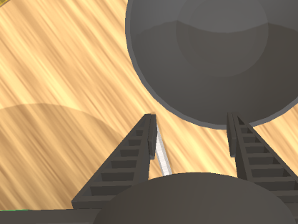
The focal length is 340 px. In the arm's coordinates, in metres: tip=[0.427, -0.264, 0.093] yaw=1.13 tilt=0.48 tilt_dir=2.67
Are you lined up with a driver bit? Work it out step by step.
Driver bit: at (162, 155)
Where the gripper would land: (189, 103)
Offset right in the picture ≈ -0.020 m
Offset up in the picture ≈ -0.042 m
Picture right, in the arm's axes = (cos(yaw), sin(yaw)) = (cos(1.13), sin(1.13)) = (0.427, 0.904)
Picture up, in the arm's axes = (-sin(yaw), cos(yaw)) = (-0.904, 0.427)
Move = offset right * picture right + offset up * picture up = -0.020 * (0.427, 0.904) + (-0.042) * (-0.904, 0.427) = (0.029, -0.036) m
Goal = tip + move = (0.427, -0.264) + (0.029, -0.036) = (0.456, -0.300) m
Distance to move = sqrt(0.029^2 + (-0.036)^2) = 0.046 m
Lined up (within 0.02 m)? 0.046 >= 0.02, so no
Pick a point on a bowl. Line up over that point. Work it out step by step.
Bowl: at (228, 23)
Where the gripper would land: (189, 103)
Offset right in the picture ≈ 0.029 m
Offset up in the picture ≈ 0.053 m
Picture right, in the arm's axes = (cos(yaw), sin(yaw)) = (cos(1.13), sin(1.13)) = (0.427, 0.904)
Picture up, in the arm's axes = (-sin(yaw), cos(yaw)) = (-0.904, 0.427)
Move = offset right * picture right + offset up * picture up = 0.029 * (0.427, 0.904) + 0.053 * (-0.904, 0.427) = (-0.036, 0.049) m
Goal = tip + move = (0.427, -0.264) + (-0.036, 0.049) = (0.391, -0.215) m
Distance to move = sqrt((-0.036)^2 + 0.049^2) = 0.061 m
Lined up before the move (within 0.02 m)? 0.061 >= 0.02, so no
